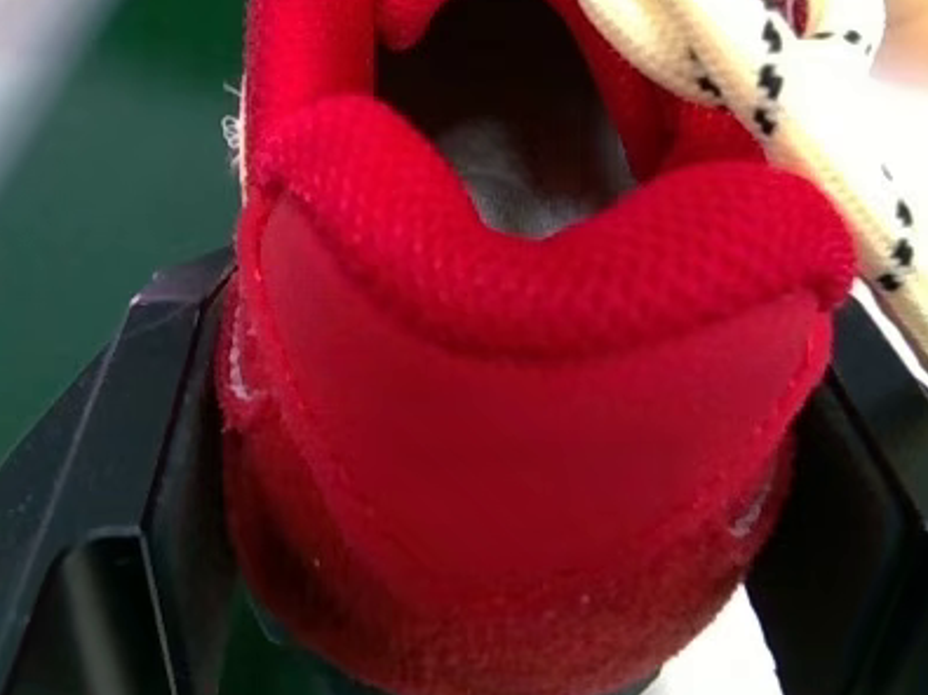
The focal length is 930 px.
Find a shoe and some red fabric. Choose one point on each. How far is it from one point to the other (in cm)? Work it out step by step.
Shoe: pixel (536, 292), depth ≈ 5.5 cm
Red fabric: pixel (499, 440), depth ≈ 5.8 cm
Difference in the image plane ≈ 1.0 cm
Depth difference = 5.8 - 5.5 = 0.3 cm
Straight-line distance = √(difference in the image plane² + depth difference²) = √(1.0² + 0.3²) = 1.0 cm
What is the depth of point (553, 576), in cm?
6.5
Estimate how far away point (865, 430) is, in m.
0.069
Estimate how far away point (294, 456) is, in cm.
6.7
